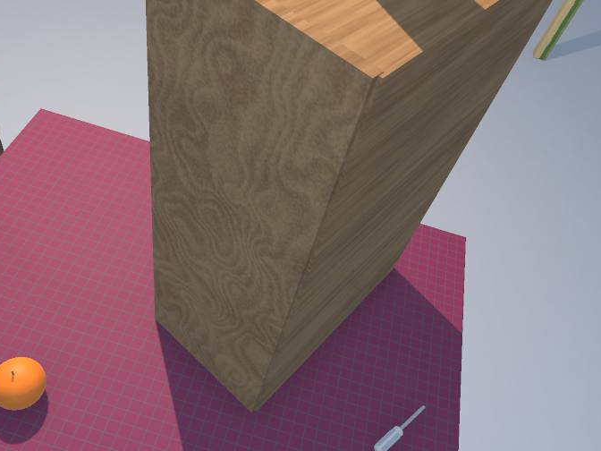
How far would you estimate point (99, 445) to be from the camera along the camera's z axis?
706 mm

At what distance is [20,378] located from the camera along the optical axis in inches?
26.72

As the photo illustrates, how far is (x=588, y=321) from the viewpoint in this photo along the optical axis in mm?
2107

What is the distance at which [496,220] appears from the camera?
2.347m

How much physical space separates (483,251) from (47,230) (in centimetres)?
176.8

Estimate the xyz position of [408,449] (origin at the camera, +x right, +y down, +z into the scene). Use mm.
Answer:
(154, 320, 783)

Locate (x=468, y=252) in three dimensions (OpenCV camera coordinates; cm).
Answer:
(67.3, 11.0, 220.3)

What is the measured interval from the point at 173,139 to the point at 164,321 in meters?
0.383

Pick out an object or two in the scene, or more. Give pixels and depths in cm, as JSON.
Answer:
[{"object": "screwdriver", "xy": [394, 434], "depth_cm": 77.7}]

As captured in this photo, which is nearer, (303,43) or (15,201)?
(303,43)

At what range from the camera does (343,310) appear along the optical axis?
2.681 ft

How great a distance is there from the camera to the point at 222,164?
478 millimetres

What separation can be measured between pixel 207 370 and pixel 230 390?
4.6cm

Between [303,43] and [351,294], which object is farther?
[351,294]

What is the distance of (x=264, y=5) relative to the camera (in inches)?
13.73

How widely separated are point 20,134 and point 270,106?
2.580ft

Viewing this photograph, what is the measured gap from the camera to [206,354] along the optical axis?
30.13 inches
